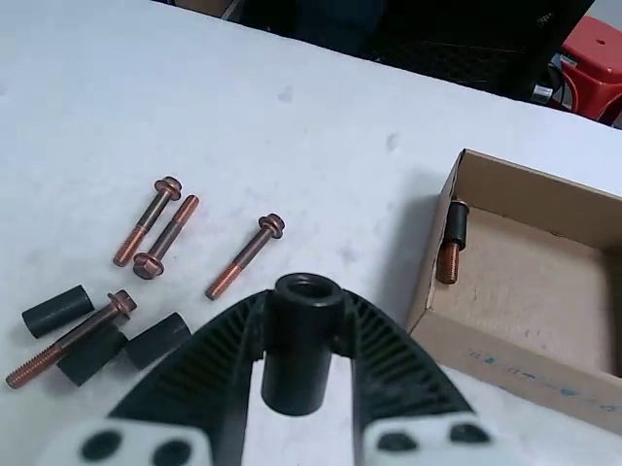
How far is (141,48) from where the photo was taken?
0.438 m

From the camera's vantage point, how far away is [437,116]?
440mm

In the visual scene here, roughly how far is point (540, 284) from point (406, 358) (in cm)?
27.4

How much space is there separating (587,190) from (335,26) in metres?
0.404

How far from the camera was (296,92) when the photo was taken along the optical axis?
16.93 inches

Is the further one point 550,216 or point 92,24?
point 92,24

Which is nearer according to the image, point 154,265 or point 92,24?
point 154,265

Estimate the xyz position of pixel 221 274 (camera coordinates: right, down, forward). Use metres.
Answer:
(-0.066, 0.028, 0.295)

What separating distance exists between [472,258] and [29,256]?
307 millimetres

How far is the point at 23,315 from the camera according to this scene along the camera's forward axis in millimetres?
246

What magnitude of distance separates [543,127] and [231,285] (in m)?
0.361

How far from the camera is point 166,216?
1.041 ft

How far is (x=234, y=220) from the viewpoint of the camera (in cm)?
32.3

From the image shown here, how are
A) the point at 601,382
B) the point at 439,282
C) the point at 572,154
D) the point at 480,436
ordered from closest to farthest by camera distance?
the point at 480,436 → the point at 601,382 → the point at 439,282 → the point at 572,154

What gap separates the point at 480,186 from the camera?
0.347m

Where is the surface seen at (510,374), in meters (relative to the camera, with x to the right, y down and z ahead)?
(0.114, 0.084, 0.261)

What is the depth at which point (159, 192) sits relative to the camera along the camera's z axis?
0.317 m

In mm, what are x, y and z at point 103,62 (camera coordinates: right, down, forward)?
(-204, -162, 418)

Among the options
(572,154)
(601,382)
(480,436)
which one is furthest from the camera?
(572,154)

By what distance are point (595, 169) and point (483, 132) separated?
0.112 metres

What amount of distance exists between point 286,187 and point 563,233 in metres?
0.225

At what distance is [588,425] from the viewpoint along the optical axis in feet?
0.887

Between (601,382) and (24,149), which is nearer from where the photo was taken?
(601,382)
